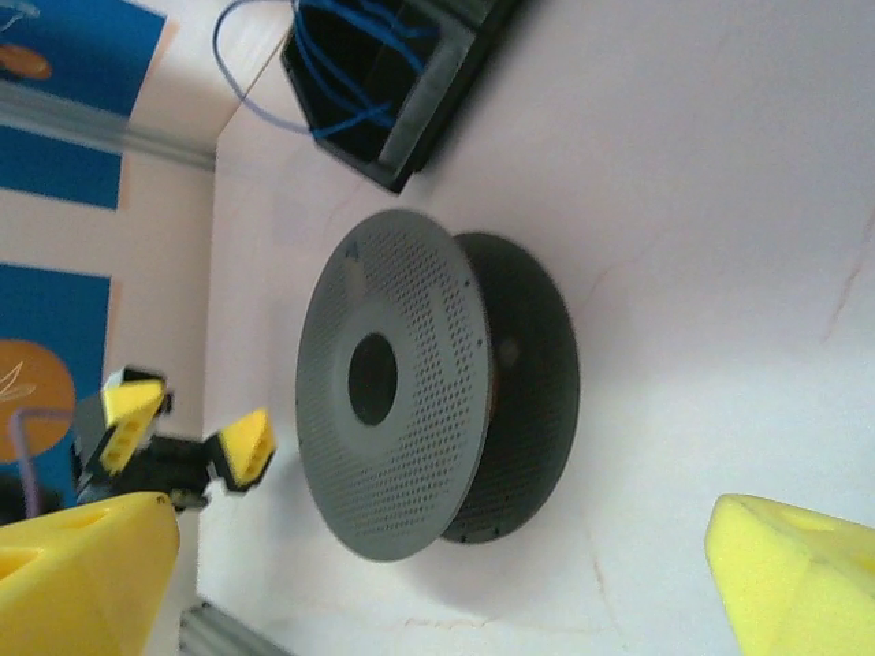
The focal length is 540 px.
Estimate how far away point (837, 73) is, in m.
0.200
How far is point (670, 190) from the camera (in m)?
0.248
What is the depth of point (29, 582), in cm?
6.3
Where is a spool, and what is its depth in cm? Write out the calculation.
Position in the image: (439, 375)
Opposite edges: (437, 226), (437, 537)
Apparent size = 537 − 226 = 311 px
True size ≈ 15.3 cm
Distance = focal length × true size / apparent size = 540 × 15.3 / 311 = 26.6 cm
